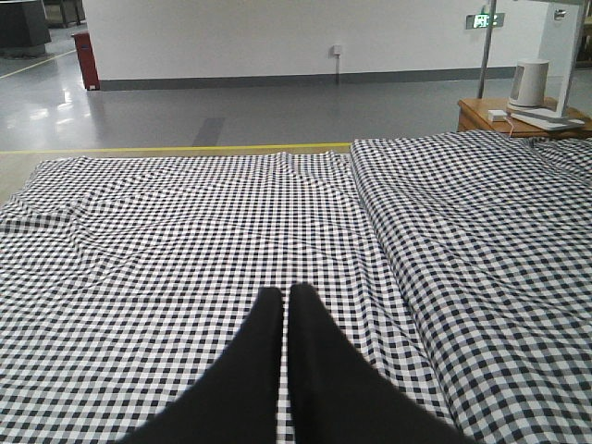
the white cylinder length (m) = 0.18
